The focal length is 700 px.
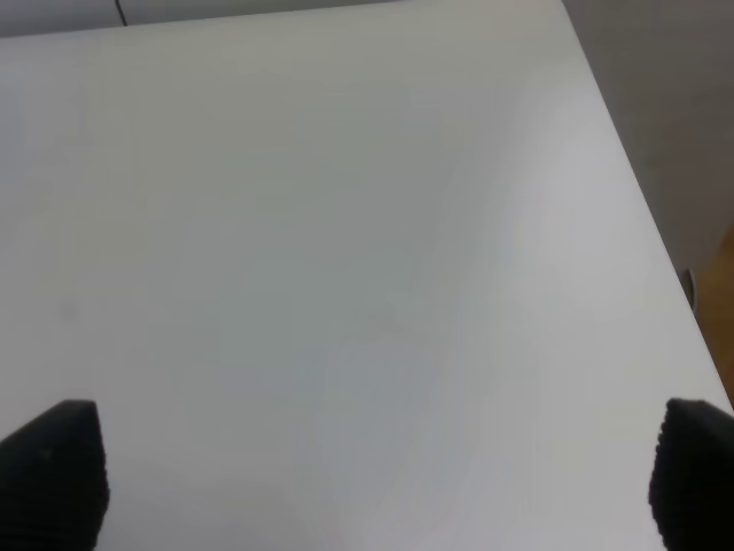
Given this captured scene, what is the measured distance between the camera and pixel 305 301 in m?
0.435

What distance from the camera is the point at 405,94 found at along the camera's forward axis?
1.852 feet

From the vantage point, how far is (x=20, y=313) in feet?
1.412

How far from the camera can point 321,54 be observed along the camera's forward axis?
599 mm

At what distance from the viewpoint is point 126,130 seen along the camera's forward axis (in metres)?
0.538

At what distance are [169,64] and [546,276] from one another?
0.361 meters

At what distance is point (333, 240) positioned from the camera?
0.466 m

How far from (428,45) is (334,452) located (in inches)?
15.04

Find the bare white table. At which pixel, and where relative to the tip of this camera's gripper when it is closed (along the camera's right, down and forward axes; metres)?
(343,230), offset (-0.020, -0.061, 0.352)

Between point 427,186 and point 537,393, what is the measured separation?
0.574ft

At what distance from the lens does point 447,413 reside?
386 millimetres

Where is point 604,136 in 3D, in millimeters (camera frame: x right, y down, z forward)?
(177, -106, 530)

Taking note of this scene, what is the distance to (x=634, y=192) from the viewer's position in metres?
0.492

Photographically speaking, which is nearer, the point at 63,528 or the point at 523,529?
the point at 63,528

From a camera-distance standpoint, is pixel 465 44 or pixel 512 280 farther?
pixel 465 44

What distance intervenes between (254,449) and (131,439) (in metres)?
0.065

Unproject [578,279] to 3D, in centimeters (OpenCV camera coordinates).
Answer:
(13.2, 0.2, 44.4)

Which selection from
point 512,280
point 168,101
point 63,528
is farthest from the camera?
point 168,101
